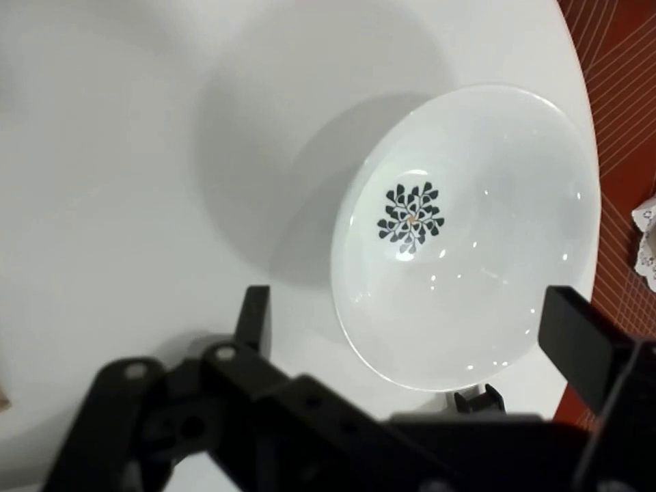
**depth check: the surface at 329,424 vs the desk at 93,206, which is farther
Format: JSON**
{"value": "desk at 93,206"}

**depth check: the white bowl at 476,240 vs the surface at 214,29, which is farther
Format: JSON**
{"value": "white bowl at 476,240"}

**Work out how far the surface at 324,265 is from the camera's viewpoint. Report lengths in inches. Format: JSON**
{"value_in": 11.0}

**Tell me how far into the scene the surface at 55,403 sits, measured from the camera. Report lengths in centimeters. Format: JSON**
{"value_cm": 24.4}

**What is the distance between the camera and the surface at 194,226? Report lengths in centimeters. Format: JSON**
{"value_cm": 24.5}

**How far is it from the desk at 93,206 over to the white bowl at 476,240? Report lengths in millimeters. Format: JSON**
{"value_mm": 213}

